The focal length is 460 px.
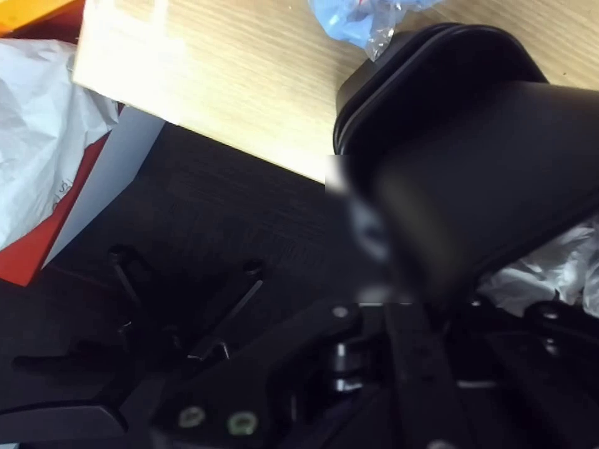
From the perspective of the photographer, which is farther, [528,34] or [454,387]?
[528,34]

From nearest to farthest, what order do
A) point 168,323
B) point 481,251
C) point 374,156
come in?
1. point 481,251
2. point 374,156
3. point 168,323

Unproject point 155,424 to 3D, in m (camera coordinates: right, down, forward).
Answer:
(-0.025, 0.035, 0.082)

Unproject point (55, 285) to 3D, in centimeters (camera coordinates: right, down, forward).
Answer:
(-77.9, 19.8, 153.3)

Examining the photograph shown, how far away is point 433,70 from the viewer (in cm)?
26.7

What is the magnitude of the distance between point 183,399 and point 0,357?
191.0 centimetres

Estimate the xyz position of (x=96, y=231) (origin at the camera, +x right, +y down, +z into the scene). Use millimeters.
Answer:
(-615, 20, 1443)

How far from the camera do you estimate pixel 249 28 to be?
0.447 metres

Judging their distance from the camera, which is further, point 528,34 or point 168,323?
point 168,323

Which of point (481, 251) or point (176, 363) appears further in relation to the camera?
point (176, 363)

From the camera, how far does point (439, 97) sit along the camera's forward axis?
277 mm

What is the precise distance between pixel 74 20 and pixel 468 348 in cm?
64.3

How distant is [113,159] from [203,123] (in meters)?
0.451

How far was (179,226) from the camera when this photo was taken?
4.670 feet

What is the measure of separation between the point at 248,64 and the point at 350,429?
0.429 meters

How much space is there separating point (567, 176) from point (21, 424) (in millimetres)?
1025

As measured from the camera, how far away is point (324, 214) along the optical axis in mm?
1391

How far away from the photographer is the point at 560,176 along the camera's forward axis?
127mm

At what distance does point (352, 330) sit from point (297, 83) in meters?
0.390

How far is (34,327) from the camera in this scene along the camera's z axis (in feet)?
5.255

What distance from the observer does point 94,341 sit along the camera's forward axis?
5.299ft

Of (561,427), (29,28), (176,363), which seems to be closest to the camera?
(561,427)

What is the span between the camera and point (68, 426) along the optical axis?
881 mm
